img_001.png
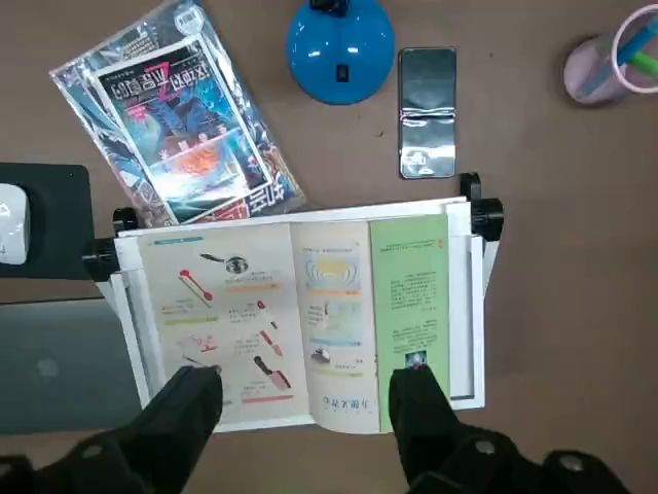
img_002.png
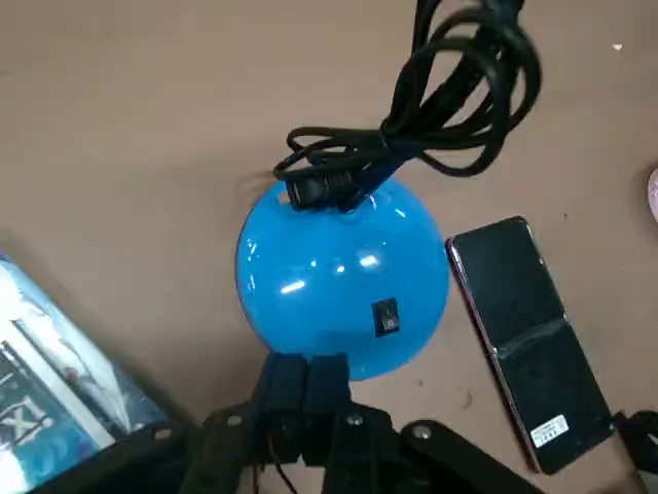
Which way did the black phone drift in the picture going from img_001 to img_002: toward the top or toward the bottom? Toward the bottom
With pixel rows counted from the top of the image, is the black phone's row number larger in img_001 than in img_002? No
